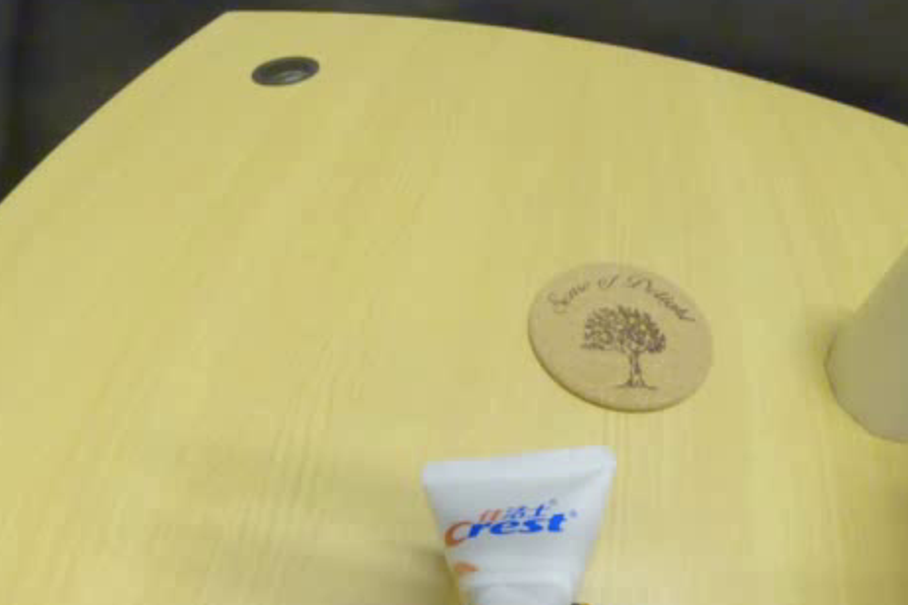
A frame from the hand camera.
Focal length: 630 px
Is the width of the round coaster at (623, 337) smaller than 6 inches? Reply YES or NO. YES
If the robot picked up the toothpaste at (517, 505) and carried it to the round coaster at (623, 337), would that object end up farther from the camera or closer to it than where it started? Farther
Which direction in the image, down or up, should the round coaster at (623, 337) be moved toward the toothpaste at (517, 505)? Down
